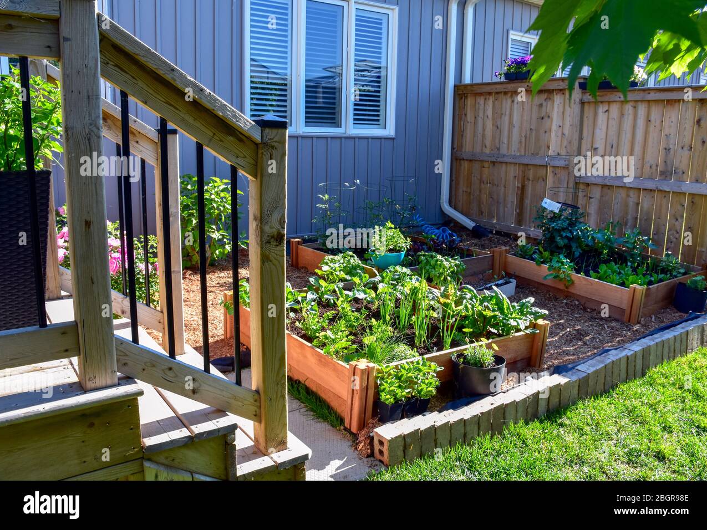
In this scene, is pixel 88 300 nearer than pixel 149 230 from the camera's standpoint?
Yes

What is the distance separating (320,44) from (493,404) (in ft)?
18.3

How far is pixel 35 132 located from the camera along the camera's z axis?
235cm

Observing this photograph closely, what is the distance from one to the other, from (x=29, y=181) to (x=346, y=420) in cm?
202

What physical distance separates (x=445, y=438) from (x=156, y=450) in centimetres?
147

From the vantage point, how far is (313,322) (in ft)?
12.7

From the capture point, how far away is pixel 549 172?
7.72m

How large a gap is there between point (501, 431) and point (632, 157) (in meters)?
4.84

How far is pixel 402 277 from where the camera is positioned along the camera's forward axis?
178 inches

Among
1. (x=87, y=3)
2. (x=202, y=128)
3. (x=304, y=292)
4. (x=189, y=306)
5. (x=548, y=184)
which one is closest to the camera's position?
(x=87, y=3)

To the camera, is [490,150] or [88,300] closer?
[88,300]

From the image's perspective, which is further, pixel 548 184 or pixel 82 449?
pixel 548 184

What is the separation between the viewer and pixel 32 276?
228cm

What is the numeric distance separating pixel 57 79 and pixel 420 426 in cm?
253

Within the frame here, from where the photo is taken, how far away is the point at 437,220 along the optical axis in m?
9.07

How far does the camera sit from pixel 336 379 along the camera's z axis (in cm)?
332

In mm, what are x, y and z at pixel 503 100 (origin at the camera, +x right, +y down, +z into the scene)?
(2083, -2288, 8257)

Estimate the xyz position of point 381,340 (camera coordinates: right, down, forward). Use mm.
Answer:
(170, 465, 3646)

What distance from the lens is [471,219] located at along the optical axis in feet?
29.0

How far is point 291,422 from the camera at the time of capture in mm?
3289

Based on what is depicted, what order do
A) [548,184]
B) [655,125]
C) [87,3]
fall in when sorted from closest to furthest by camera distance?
[87,3] < [655,125] < [548,184]

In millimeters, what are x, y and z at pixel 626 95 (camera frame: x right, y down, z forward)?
(475, -294, 1030)

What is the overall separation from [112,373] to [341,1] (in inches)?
260
